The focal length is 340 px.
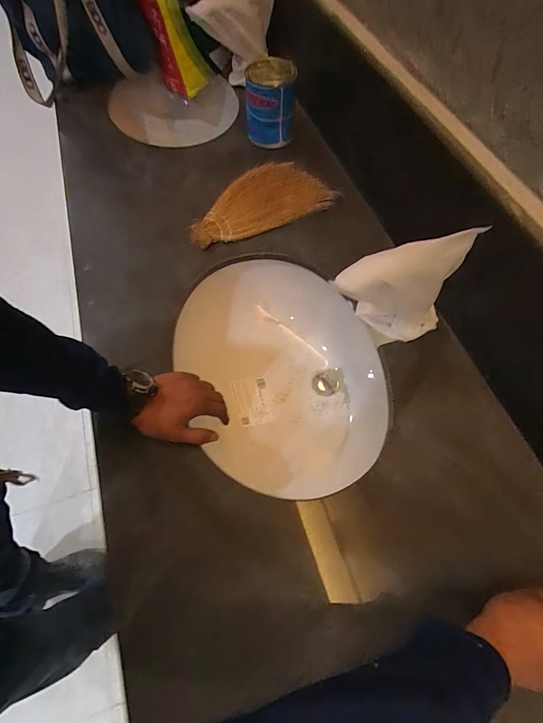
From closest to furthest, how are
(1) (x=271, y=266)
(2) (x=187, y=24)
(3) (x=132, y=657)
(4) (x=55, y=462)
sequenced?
(3) (x=132, y=657)
(1) (x=271, y=266)
(2) (x=187, y=24)
(4) (x=55, y=462)

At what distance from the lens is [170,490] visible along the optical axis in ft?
1.536

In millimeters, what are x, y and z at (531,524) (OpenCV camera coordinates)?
(327, 205, 432)

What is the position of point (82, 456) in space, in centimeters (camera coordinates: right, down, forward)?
(-68.7, 34.5, 124.7)

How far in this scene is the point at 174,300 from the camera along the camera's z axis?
613mm

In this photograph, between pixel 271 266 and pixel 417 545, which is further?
pixel 271 266

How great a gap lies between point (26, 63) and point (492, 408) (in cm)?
125.3

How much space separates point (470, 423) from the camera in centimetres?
49.0

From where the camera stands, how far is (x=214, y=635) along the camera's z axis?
0.398 meters

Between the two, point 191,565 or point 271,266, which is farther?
point 271,266

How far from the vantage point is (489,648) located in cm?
29.5

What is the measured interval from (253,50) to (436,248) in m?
0.768

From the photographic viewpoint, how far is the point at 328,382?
2.415ft

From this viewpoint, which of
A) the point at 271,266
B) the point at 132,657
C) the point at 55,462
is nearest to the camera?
the point at 132,657

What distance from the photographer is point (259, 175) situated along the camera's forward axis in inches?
28.35

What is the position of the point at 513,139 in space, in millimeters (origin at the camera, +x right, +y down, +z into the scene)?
(299, -274, 423)

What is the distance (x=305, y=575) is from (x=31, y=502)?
1.146 metres

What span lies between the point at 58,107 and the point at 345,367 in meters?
0.932

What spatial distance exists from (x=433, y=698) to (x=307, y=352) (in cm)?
56.7

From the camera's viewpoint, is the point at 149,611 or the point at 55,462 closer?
the point at 149,611

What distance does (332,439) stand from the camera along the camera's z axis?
663 mm

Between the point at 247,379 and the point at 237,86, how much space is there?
77.2 centimetres

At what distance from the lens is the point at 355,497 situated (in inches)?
18.02
